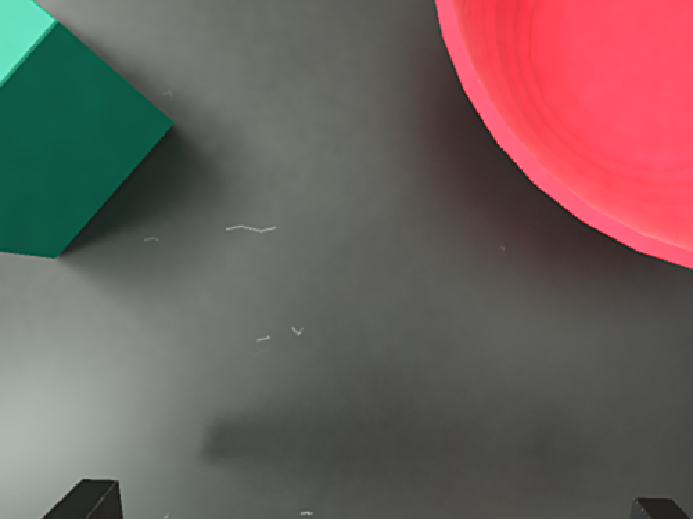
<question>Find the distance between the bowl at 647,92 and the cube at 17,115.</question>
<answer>0.144 metres.</answer>
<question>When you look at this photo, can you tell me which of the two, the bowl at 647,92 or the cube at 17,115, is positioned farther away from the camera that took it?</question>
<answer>The bowl.</answer>
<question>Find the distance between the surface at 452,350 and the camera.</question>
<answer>0.127 metres.</answer>
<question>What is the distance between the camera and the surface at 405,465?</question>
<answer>0.126 metres.</answer>
